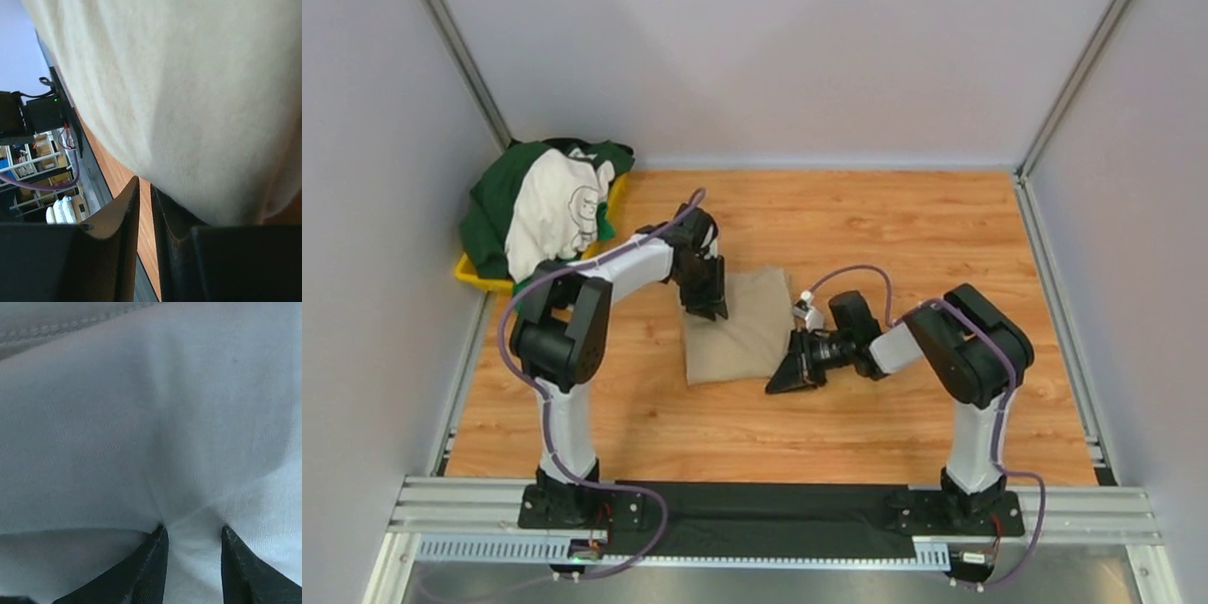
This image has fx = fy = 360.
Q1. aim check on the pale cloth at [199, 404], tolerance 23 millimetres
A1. No.

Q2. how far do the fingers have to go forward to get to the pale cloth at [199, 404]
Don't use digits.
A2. Sixteen millimetres.

